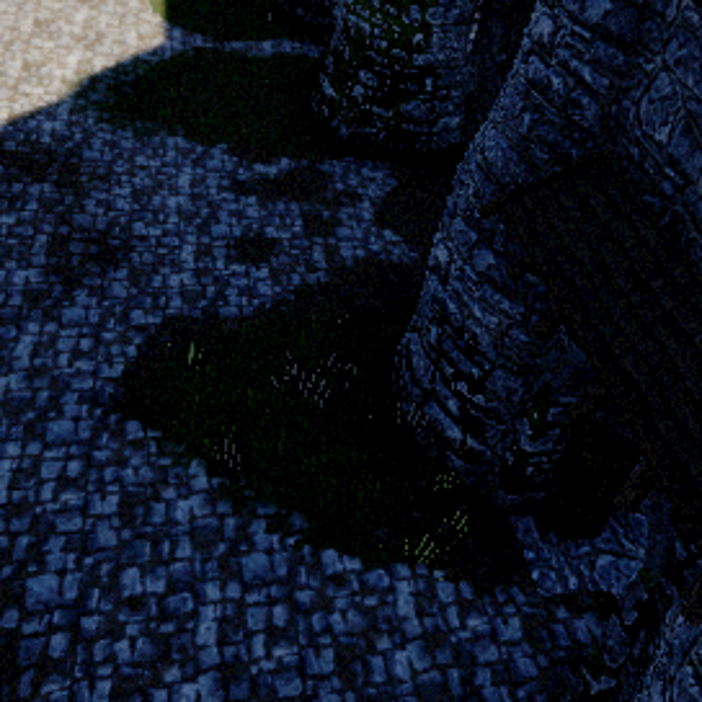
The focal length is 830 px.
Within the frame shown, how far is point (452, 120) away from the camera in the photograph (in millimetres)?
22529

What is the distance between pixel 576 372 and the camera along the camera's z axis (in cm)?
1137

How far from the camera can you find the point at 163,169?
65.6 ft

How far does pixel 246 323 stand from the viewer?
16.6 meters

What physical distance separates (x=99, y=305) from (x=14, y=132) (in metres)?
6.19

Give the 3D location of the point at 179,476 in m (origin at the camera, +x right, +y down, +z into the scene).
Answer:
(-2.56, 1.80, 13.76)

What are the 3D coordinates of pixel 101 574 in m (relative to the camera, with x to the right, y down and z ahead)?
(-3.28, 2.89, 12.40)

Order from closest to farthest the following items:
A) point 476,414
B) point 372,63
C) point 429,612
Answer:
point 429,612, point 476,414, point 372,63

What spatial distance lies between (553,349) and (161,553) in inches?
249

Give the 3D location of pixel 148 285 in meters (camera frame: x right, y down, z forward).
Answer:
(-3.90, -1.45, 16.98)

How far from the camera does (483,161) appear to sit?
1228cm

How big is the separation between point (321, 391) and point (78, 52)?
13.8 metres

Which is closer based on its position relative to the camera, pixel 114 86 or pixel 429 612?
pixel 429 612

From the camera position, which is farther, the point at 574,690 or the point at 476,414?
the point at 476,414

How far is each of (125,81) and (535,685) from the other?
18.2 meters

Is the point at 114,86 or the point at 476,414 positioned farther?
the point at 114,86

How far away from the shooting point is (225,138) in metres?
21.6

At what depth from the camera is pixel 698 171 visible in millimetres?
8508

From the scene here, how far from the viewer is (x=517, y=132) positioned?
11.4 metres

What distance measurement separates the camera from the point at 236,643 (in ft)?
39.2

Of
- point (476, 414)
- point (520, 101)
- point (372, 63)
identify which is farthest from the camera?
point (372, 63)

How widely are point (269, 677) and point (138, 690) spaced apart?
5.23 feet

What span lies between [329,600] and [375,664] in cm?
112
